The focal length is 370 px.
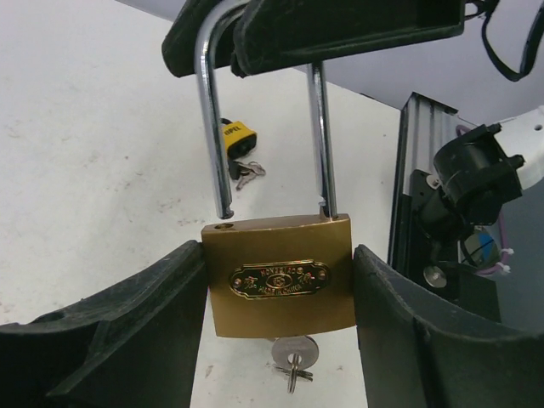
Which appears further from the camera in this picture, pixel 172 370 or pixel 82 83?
pixel 82 83

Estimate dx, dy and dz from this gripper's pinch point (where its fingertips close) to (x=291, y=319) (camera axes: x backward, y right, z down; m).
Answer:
(0.014, 0.004, 0.024)

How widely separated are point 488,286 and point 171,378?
45.5 cm

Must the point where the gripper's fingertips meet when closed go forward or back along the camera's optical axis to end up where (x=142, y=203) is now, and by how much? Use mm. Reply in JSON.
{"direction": "forward", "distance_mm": 264}

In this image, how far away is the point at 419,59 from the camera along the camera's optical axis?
2.047ft

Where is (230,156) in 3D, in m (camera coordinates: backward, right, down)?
(-0.467, -0.051, -0.059)

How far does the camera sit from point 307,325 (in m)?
0.136

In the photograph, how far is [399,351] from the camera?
3.21 inches

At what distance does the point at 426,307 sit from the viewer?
82 mm

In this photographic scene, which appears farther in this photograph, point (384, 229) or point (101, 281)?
point (384, 229)

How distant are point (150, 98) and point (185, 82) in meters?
0.064

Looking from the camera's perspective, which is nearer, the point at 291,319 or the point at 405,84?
the point at 291,319

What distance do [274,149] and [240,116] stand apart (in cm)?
7.4

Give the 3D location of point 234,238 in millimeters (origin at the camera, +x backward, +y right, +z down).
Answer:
(-132, -13, 12)

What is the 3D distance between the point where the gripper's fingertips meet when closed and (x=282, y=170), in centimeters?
34.8

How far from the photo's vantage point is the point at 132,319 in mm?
82

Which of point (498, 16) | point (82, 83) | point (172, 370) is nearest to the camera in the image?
point (172, 370)

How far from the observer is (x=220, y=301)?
13.8 centimetres

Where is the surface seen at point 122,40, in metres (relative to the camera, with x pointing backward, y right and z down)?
(-0.580, -0.230, -0.253)

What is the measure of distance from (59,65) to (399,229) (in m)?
0.509

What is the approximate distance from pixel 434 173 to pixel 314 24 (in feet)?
1.669

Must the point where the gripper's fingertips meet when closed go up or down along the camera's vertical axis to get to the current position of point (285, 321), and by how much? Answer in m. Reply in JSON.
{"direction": "down", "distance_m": 0.025}

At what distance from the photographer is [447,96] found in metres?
0.658

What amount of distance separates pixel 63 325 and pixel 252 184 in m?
0.401

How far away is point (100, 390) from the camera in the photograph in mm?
69

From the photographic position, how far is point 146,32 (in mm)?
606

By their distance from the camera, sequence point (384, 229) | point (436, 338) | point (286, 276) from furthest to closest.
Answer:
point (384, 229) → point (286, 276) → point (436, 338)
